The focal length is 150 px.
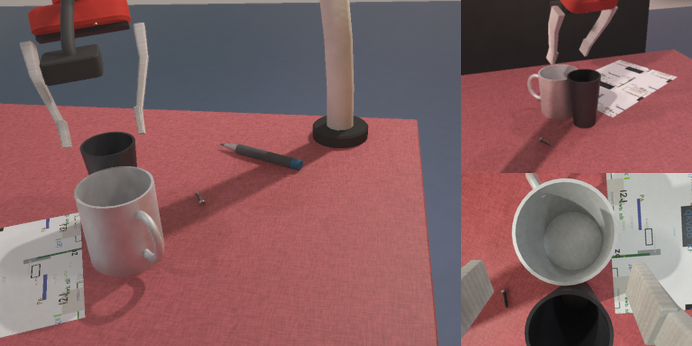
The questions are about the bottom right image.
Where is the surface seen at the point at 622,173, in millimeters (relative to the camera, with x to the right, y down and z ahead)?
(67, -124, 215)

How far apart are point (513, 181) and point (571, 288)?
0.196 metres

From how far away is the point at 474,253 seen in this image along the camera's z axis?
0.232m

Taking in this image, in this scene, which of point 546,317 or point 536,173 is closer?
point 546,317

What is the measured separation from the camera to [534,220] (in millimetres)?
165

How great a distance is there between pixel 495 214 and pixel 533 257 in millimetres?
123

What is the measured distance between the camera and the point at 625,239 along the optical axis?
0.219m

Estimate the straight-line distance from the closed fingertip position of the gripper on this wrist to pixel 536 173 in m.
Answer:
0.200

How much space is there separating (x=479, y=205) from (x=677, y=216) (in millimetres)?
294

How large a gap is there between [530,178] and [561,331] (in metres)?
0.159

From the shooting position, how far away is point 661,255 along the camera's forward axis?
21.8 cm

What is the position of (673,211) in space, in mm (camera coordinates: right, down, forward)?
(140, -69, 214)

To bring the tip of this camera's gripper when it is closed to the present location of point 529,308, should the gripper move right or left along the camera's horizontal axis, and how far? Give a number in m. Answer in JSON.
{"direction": "left", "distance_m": 0.062}

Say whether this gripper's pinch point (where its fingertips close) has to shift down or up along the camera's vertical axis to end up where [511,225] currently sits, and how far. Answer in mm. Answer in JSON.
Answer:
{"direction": "up", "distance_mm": 62}

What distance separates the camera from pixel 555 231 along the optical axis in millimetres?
220

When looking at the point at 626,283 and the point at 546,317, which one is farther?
the point at 626,283

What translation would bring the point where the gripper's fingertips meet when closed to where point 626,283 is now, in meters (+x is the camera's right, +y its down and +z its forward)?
(0.084, 0.026, 0.137)

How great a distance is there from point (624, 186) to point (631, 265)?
0.377 ft

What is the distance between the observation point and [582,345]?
0.475 ft

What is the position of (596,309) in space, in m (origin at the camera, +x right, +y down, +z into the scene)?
(0.023, 0.058, 0.172)

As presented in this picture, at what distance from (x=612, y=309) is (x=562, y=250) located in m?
0.116

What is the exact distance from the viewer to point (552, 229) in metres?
0.220

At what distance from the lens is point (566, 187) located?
135 millimetres

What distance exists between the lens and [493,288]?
0.233 m
